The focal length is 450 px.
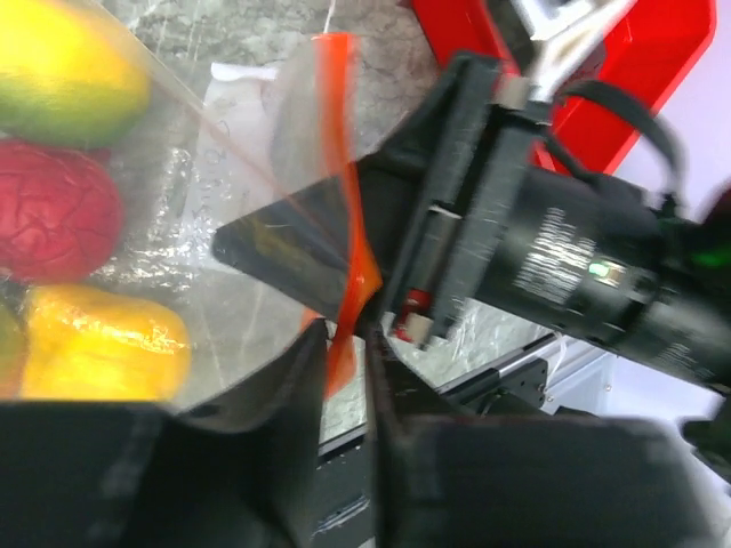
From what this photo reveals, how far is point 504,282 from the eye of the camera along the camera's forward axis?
154mm

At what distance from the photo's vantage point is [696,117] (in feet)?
1.66

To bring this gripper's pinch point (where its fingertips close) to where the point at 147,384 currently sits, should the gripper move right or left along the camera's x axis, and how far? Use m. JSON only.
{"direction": "left", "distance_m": 0.102}

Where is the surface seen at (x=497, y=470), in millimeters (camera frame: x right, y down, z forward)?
(9, 13, 30)

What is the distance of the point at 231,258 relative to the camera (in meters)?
0.18

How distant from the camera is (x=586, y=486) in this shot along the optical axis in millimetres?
30

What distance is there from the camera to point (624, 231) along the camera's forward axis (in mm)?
146

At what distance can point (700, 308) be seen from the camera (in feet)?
0.46

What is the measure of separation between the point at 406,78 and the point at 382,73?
0.076ft

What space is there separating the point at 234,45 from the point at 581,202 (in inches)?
8.76

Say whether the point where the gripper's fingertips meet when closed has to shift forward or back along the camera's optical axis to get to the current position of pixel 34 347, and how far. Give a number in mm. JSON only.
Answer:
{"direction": "forward", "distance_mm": 51}

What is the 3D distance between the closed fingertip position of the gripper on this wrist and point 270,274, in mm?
41

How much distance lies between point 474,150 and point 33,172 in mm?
179

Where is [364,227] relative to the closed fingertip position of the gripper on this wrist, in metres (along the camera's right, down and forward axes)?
(0.006, -0.035, 0.011)

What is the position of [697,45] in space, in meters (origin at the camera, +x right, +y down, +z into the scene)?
(0.328, -0.228, 0.436)

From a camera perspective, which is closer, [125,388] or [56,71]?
[56,71]

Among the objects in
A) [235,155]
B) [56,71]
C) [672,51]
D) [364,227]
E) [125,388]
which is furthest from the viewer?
[672,51]

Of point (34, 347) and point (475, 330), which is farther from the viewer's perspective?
point (475, 330)

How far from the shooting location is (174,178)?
0.26 metres

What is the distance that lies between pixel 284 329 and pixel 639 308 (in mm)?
242

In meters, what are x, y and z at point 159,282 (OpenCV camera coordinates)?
(-0.125, 0.003, 0.272)

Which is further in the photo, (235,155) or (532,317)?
(235,155)

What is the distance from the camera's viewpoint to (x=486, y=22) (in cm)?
27.4

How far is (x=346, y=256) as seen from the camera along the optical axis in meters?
0.16

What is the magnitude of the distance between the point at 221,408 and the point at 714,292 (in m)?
0.15

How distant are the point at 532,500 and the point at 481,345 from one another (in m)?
0.47

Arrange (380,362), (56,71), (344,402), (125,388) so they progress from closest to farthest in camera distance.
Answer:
(380,362)
(56,71)
(125,388)
(344,402)
